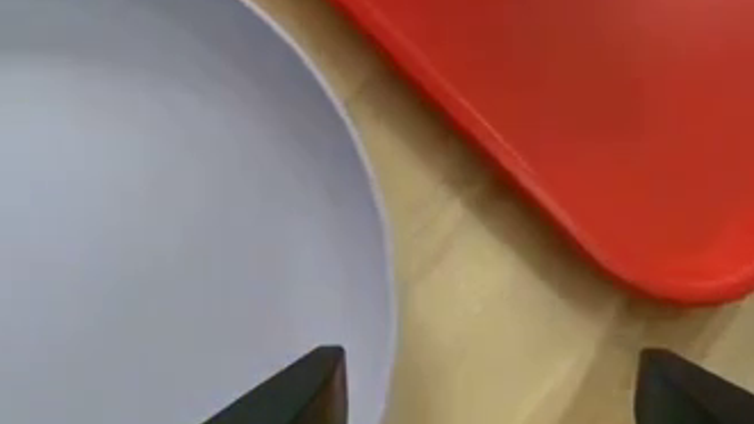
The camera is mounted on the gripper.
**Question:** Suppose you drive the end effector forward by 200 millimeters. Would you still come up short of the red tray near column 654, row 5?
**Answer:** yes

**Question:** gap between jaw tips and the round lavender plate near column 44, row 222 in mm?
**Answer:** about 192 millimeters

**Question:** For the next grasp on the red tray near column 654, row 5, shift left or shift right?
**Answer:** right

**Question:** What's the end-effector-frame vertical offset between the gripper's line and the red tray near column 654, row 5 in mm?
**Answer:** 50 millimeters up

